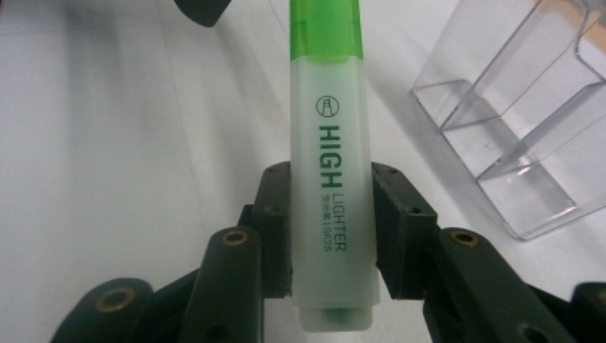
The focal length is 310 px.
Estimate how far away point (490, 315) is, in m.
0.047
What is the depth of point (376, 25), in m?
0.276
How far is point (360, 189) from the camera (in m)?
0.079
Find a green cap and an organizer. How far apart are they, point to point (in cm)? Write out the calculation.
Green cap: at (325, 19), depth ≈ 8.5 cm
Organizer: at (510, 86), depth ≈ 16.3 cm
Gap across the image ≈ 10.4 cm
Depth gap = 16.3 - 8.5 = 7.8 cm
Total distance = √(gap across the image² + depth gap²) = √(10.4² + 7.8²) = 13.0 cm
